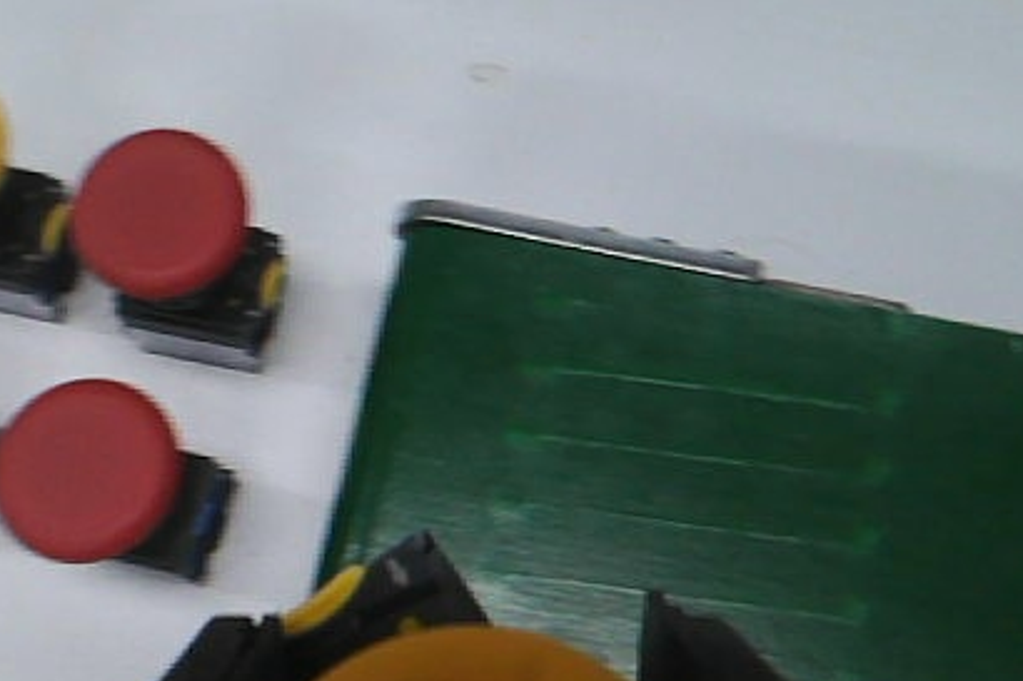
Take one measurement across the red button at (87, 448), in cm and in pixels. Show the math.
Real span ~ 3.7 cm
Endpoints: (87, 380), (87, 560)
Span in the image = 560 - 380 = 180 px
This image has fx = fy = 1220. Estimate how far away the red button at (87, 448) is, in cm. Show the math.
Depth = focal length * real span / span in the image = 1220 * 3.7 / 180 = 25.1 cm
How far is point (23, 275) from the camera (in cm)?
30.0
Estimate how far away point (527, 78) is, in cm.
35.4
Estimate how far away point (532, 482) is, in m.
0.257
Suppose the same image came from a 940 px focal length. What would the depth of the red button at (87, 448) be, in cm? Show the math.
Depth = focal length * real span / span in the image = 940 * 3.7 / 180 = 19.3 cm
